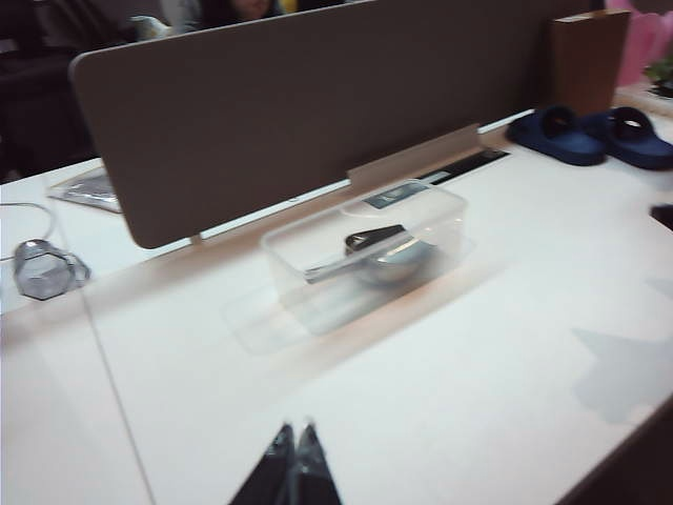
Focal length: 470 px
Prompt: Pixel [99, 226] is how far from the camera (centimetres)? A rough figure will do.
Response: 95 cm

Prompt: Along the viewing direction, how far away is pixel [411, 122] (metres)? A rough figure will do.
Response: 1.01 m

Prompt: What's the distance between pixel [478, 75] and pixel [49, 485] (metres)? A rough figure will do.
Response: 1.04 m

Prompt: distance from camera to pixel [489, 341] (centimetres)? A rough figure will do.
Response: 58 cm

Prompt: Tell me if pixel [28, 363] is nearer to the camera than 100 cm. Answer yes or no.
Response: yes

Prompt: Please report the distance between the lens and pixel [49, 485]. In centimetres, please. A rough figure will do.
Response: 48 cm

